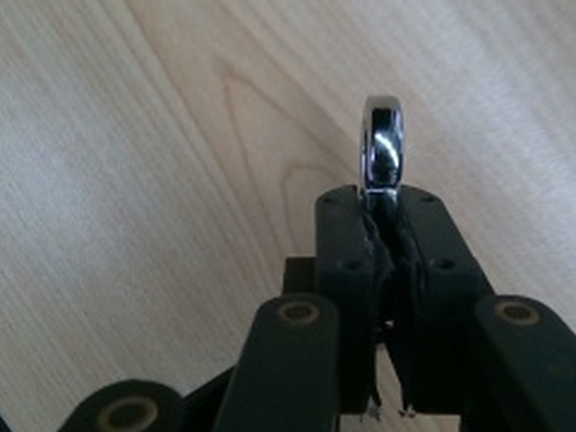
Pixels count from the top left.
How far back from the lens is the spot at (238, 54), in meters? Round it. 0.13 meters
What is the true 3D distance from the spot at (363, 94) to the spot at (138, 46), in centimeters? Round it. 6 centimeters
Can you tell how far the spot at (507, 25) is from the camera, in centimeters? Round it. 12 centimeters
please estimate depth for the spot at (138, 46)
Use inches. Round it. 5 inches
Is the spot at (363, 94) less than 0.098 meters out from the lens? no
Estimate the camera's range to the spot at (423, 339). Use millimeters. 78 millimeters
